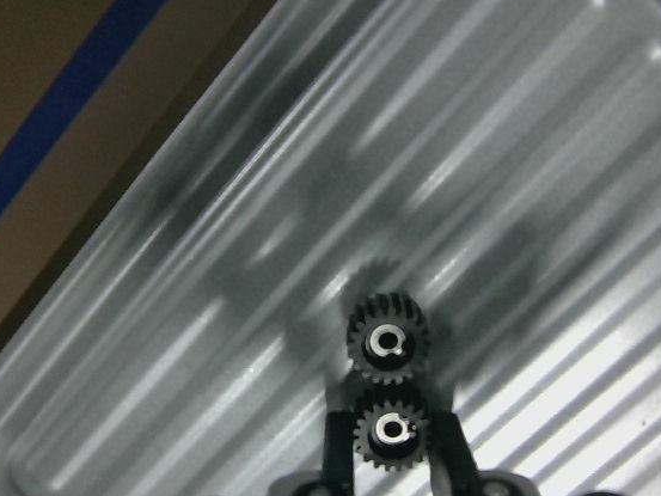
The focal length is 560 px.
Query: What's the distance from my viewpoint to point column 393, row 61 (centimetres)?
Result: 13.4 cm
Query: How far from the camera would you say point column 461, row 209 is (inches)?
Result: 5.5 in
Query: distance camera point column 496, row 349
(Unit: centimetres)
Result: 14.7 cm
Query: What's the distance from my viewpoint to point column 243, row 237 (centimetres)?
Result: 14.7 cm
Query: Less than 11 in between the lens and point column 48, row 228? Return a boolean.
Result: true
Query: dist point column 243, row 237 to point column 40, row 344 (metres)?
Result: 0.068 m
